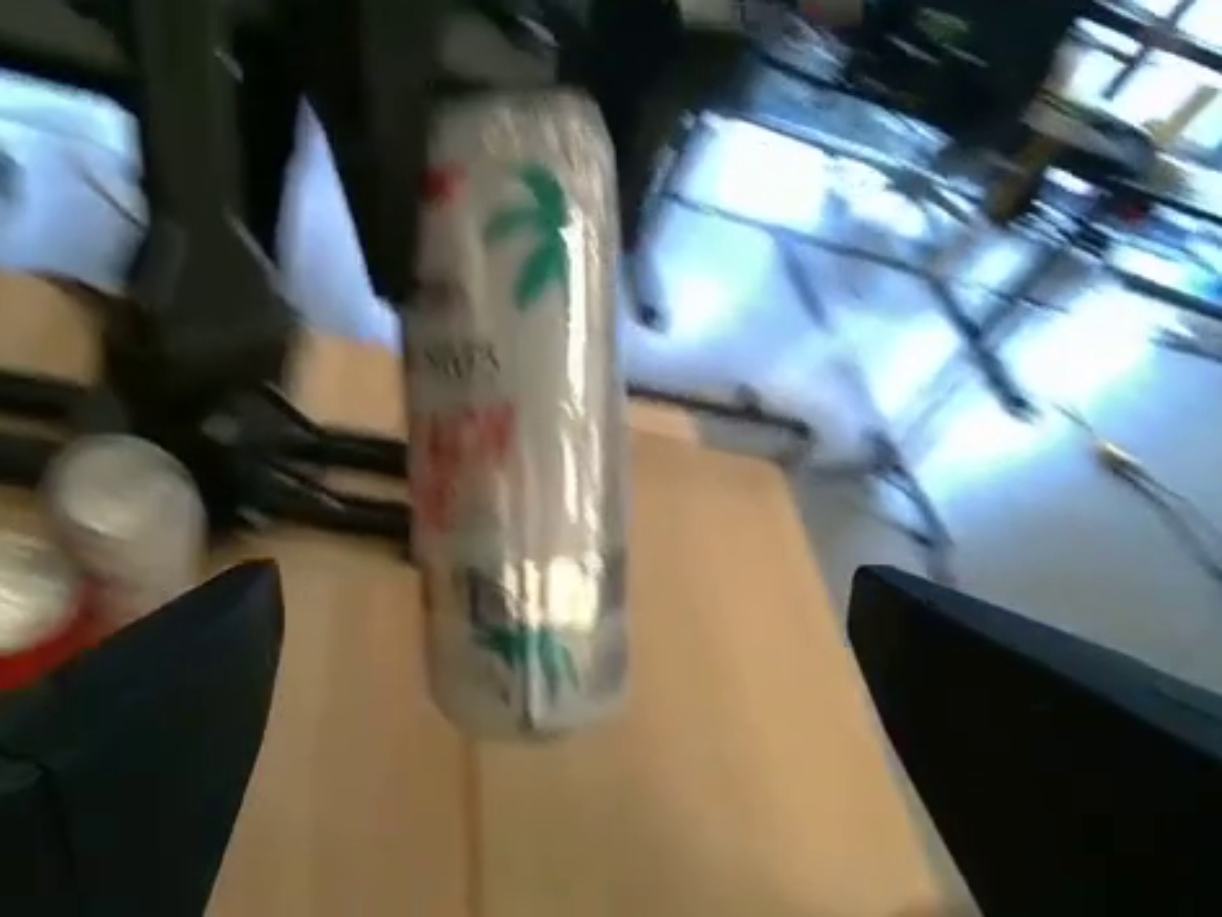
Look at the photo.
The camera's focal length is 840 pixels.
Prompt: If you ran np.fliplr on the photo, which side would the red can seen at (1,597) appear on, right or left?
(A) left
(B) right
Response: (B)

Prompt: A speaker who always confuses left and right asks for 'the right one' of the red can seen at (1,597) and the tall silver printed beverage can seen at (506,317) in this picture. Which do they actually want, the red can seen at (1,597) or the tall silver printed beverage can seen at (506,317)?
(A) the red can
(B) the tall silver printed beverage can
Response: (A)

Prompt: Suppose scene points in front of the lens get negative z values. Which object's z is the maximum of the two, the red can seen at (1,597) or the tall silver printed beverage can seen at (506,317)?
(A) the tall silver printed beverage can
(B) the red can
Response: (A)

